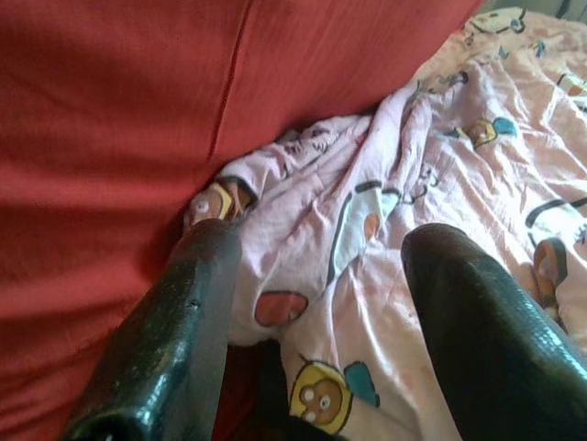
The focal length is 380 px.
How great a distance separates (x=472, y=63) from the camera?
76.6 cm

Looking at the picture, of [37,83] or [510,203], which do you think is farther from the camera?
[510,203]

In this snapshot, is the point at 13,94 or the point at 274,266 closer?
the point at 13,94

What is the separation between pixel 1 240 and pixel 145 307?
0.539 feet

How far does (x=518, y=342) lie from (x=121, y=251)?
0.28 meters

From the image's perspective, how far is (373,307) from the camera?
0.40 m

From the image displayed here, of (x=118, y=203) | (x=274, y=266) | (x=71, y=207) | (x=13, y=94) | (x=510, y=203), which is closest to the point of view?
(x=13, y=94)

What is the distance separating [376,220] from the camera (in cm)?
43.2

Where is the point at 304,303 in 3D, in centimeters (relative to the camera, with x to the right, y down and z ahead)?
(1.2, 9.0, 39.6)

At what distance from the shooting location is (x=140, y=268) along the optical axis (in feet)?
1.07

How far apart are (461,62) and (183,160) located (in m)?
0.79

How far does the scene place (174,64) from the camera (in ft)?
0.62

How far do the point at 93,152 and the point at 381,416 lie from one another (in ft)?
1.19

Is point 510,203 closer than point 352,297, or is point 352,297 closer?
point 352,297

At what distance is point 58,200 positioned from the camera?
7.44 inches

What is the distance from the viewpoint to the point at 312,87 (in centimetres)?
39.2

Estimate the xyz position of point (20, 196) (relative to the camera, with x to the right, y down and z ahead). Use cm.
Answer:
(-12.6, -1.1, 16.9)

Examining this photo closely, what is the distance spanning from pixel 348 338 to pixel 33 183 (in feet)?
1.03

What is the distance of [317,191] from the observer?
420mm

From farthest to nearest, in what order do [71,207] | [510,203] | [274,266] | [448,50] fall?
[448,50] → [510,203] → [274,266] → [71,207]

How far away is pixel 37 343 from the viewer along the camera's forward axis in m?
0.27

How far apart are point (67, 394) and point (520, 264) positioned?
0.52m

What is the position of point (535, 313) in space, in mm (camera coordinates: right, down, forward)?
(41, 16, 62)
